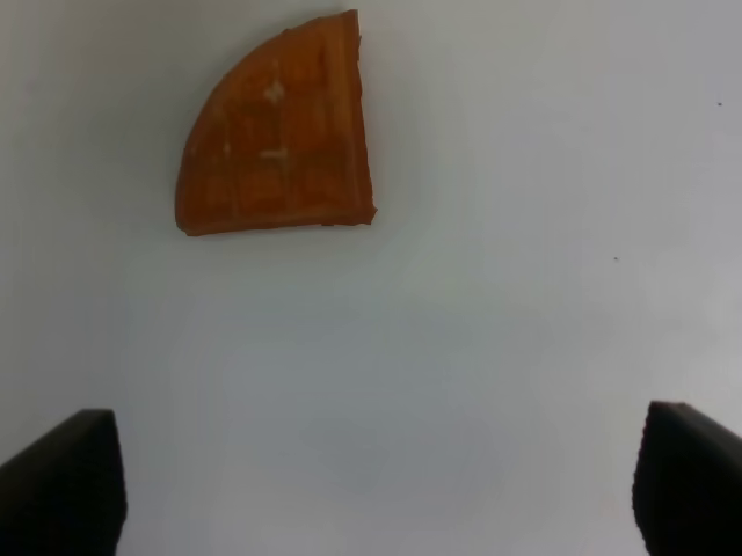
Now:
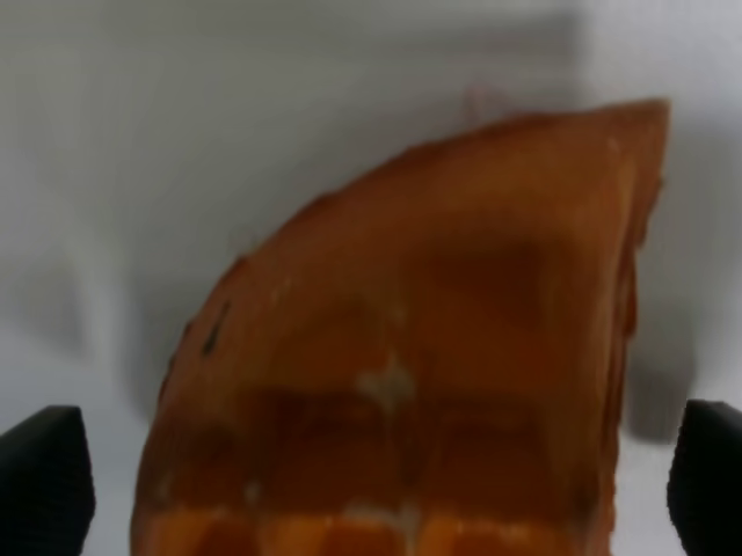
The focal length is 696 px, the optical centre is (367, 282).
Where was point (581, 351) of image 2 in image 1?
[341, 83]
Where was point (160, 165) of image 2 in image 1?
[203, 74]
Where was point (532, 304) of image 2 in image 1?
[324, 67]
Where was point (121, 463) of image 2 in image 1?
[166, 235]
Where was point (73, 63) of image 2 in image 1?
[175, 36]
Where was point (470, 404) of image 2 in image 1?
[306, 105]
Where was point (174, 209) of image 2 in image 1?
[206, 93]
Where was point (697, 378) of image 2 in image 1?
[413, 151]
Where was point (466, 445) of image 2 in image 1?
[306, 122]
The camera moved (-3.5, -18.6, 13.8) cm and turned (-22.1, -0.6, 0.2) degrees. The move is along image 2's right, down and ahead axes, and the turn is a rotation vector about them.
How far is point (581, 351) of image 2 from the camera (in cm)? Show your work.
Match in image 1: (341, 83)
Lens distortion: small
Corrected for the turn = (341, 83) rotated by (22.1, 0.6, -0.2) degrees = (342, -263)
Shift in y = -263 - 351 = -614 px
Pixels from centre = -263 - 282 = -545 px
Depth = (focal length * move down - pixels from centre * move ahead) / shift = (696 * (-18.6) - (-545) * 13.8) / (-614) = (-12945.6 - (-7521)) / (-614) = -5424.6 / (-614) = 8.8 cm
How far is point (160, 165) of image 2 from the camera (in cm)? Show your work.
Match in image 1: (203, 74)
Lens distortion: small
Corrected for the turn = (203, 74) rotated by (22.1, 0.6, -0.2) degrees = (173, -274)
Shift in y = -274 - 165 = -439 px
Pixels from centre = -274 - 282 = -556 px
Depth = (focal length * move down - pixels from centre * move ahead) / shift = (696 * (-18.6) - (-556) * 13.8) / (-439) = (-12945.6 - (-7672.8)) / (-439) = -5272.8 / (-439) = 12.0 cm
